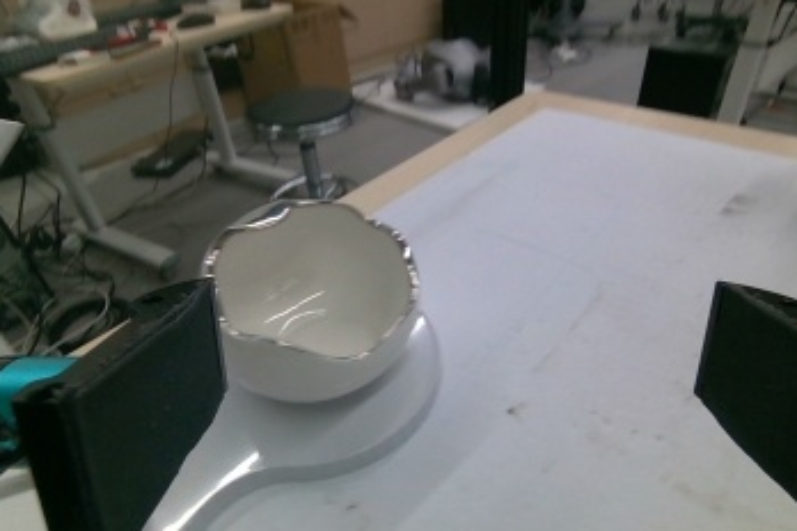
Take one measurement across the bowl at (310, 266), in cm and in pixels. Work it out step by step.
Physical span: about 12.5 cm
Edge pixels: (292, 203), (340, 394)
Apparent span = sqrt((340 - 292)^2 + (394 - 203)^2) = 197 px
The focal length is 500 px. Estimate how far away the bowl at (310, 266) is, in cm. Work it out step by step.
Distance from the camera = focal length * physical span / apparent span = 500 * 12.5 / 197 = 31.7 cm
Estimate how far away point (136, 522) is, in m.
0.061
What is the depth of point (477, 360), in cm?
35.4
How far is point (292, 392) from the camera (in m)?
0.276
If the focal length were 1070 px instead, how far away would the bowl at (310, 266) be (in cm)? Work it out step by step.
Distance from the camera = focal length * physical span / apparent span = 1070 * 12.5 / 197 = 67.9 cm
